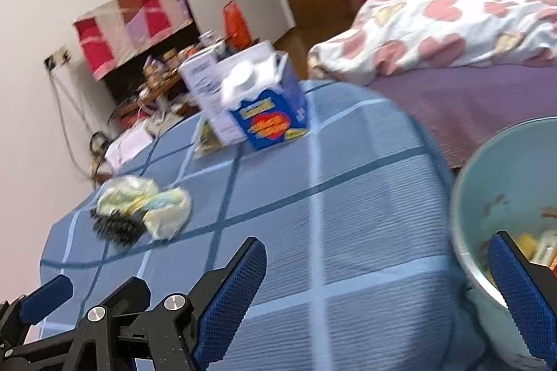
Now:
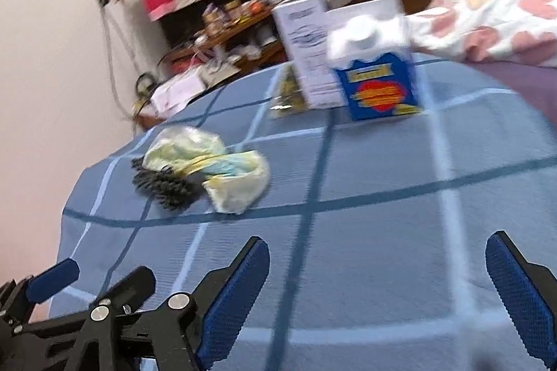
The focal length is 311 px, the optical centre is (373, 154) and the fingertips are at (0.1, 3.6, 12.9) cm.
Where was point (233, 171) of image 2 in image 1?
[163, 206]
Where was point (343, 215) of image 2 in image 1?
[242, 226]
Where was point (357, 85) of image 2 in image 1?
[250, 121]
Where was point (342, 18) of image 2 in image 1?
[228, 68]
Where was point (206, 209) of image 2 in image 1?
[149, 240]
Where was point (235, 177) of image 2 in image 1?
[163, 209]
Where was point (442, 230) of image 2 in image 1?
[309, 226]
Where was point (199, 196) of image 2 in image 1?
[143, 230]
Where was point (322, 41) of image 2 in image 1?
[219, 88]
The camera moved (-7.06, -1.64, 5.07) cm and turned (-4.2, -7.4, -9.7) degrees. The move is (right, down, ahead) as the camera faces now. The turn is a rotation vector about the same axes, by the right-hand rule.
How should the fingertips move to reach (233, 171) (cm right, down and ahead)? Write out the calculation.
In image 1: (163, 206)
Lens distortion: too large to triangulate
Estimated depth ≈ 26.5 cm
Right of the camera ≈ -12.9 cm
Down from the camera ≈ 1.6 cm
Offset = (right, down, depth) − fingertips = (-12.9, 1.6, 26.5) − (0.1, 3.6, 12.9) = (-13.0, -2.0, 13.6) cm
Between the fingers? no
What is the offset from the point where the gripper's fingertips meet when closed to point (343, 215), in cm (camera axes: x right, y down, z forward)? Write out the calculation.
In image 1: (242, 226)
Lens distortion: too large to triangulate
Estimated depth ≈ 22.2 cm
Right of the camera = (x − centre x) × depth / focal length = (343 − 373) × 22.2 / 311 = -2.1 cm
Down from the camera = (y − centre y) × depth / focal length = (215 − 154) × 22.2 / 311 = 4.4 cm
Offset = (right, down, depth) − fingertips = (-2.1, 4.4, 22.2) − (0.1, 3.6, 12.9) = (-2.2, 0.8, 9.3) cm
Between the fingers? no
